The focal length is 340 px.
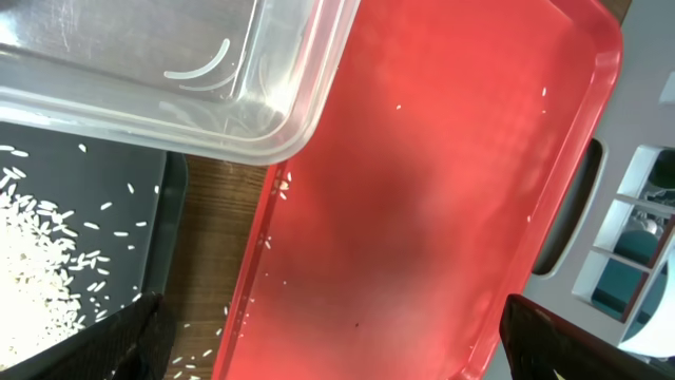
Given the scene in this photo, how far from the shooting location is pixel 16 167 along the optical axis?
0.538 feet

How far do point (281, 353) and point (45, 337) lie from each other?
5.83 inches

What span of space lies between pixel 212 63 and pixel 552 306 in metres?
0.38

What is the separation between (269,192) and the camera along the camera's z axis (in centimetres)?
22.2

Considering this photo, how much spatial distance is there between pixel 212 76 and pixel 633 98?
1.176 feet

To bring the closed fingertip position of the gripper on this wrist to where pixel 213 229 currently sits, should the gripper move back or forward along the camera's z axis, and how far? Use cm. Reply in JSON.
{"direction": "forward", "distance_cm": 12.2}

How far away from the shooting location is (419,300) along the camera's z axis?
0.32 m

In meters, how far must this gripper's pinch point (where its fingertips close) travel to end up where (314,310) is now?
0.18

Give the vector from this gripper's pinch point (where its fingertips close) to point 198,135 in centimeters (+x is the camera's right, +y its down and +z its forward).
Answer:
(-4.2, -5.1, 1.1)

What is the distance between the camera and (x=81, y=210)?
181 mm

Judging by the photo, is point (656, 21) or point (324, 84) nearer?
point (324, 84)

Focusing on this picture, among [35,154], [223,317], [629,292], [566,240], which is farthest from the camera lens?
[566,240]

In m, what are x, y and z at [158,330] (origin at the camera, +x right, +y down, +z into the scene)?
(-0.047, 0.036, 0.088)

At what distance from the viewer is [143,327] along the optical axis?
81 millimetres

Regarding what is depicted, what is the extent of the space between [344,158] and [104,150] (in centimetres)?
14.0

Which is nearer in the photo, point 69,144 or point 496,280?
point 69,144

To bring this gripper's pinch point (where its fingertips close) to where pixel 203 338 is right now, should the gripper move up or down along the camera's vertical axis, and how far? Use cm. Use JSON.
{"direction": "down", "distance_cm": 6.9}

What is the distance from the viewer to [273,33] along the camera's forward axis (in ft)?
0.64

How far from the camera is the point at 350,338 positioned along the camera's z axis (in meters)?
0.29

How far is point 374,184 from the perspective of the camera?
0.836 feet

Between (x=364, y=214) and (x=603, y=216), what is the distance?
0.24m

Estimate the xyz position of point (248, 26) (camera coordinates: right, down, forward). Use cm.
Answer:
(-5.0, -9.1, 18.9)

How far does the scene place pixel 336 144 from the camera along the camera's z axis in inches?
9.12

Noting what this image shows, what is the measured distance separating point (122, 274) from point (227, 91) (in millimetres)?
124

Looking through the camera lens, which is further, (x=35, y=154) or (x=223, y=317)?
(x=223, y=317)

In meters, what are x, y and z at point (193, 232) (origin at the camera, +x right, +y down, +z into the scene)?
(-0.090, 0.026, 0.212)

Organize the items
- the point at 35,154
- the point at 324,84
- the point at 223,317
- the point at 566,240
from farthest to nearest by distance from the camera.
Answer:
the point at 566,240 → the point at 223,317 → the point at 35,154 → the point at 324,84
